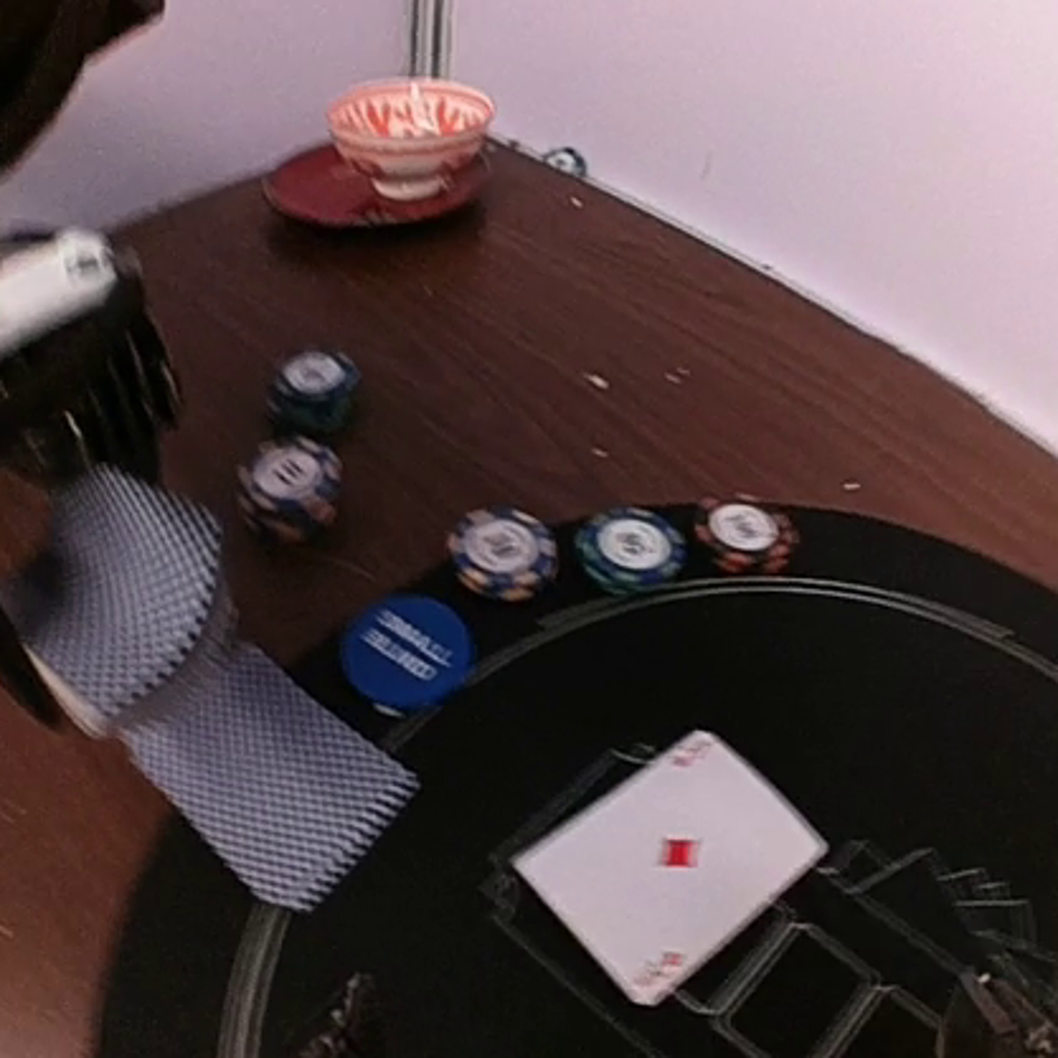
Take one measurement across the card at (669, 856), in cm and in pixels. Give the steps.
Real size: about 6.3 cm
Opposite edges: (612, 792), (738, 932)
Size in pixels = sqrt((738 - 612)^2 + (932 - 792)^2) = 188 px
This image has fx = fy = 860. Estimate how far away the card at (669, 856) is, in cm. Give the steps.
Distance = focal length * real size / size in pixels = 860 * 6.3 / 188 = 28.8 cm
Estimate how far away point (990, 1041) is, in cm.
7.9
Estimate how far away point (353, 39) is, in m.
0.603
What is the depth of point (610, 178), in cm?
62.5
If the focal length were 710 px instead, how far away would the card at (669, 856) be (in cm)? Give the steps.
Distance = focal length * real size / size in pixels = 710 * 6.3 / 188 = 23.8 cm
